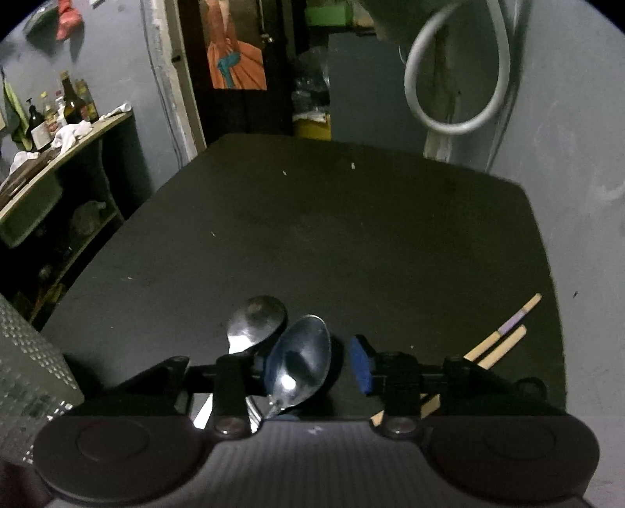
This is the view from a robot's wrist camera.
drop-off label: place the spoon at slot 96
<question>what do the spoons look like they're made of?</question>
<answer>they look like they're made of shiny metal.</answer>
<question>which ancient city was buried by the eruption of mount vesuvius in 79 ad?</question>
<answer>pompeii</answer>
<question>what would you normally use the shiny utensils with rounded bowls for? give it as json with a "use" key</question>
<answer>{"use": "eating or stirring food"}</answer>
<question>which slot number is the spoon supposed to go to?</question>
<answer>the spoon should go to slot 96.</answer>
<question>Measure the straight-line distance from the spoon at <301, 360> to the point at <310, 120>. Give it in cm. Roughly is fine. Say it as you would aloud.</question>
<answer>One hundred fifty-four centimetres.</answer>
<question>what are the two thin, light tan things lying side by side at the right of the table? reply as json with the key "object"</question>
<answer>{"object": "sticks"}</answer>
